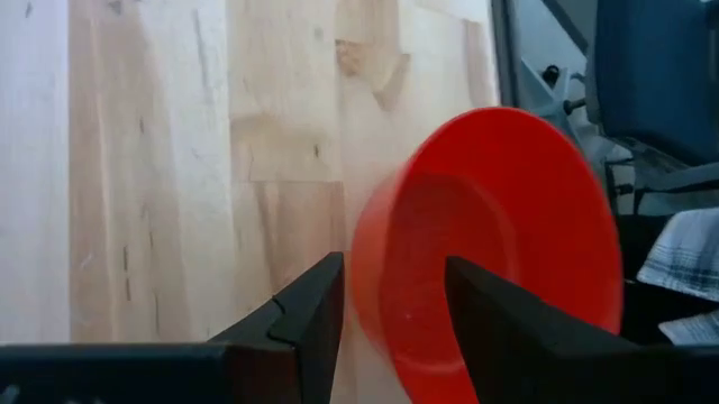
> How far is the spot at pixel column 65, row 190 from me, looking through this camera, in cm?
11 cm
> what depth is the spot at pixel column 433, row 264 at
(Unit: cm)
16 cm
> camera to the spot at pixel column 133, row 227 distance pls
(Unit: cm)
12 cm
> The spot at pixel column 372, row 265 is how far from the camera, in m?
0.12 m
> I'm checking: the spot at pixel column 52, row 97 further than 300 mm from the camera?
no
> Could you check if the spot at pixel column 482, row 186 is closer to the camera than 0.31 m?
yes
